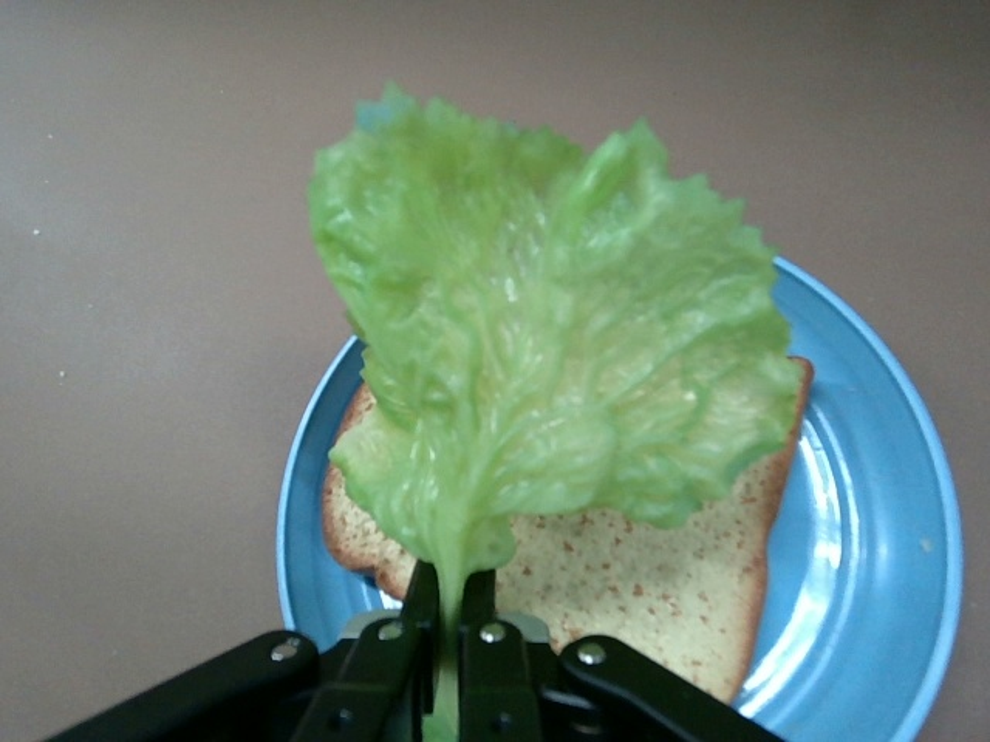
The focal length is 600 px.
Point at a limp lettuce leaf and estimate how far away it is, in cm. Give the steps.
Location: (565, 316)
Edge pixels: (367, 347), (777, 311)
Size in the image = √((777 − 367)² + (347 − 311)²) = 412 px
Physical size ≈ 9.1 cm
Distance = focal length × physical size ÷ size in the image = 600 × 9.1 ÷ 412 = 13.3 cm
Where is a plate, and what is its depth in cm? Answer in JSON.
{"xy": [860, 614], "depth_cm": 16.1}
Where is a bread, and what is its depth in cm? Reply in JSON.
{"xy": [678, 594], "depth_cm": 16.7}
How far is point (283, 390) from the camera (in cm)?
25.5
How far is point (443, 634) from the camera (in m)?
0.131
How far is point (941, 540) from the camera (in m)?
0.155
